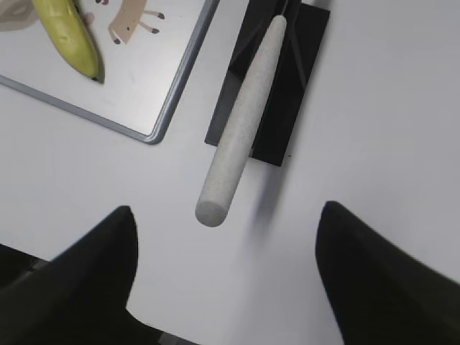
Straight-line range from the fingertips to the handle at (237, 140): 9 cm.
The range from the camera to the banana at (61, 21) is 32 cm.
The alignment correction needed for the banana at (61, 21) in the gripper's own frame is 14 cm left and 5 cm up.
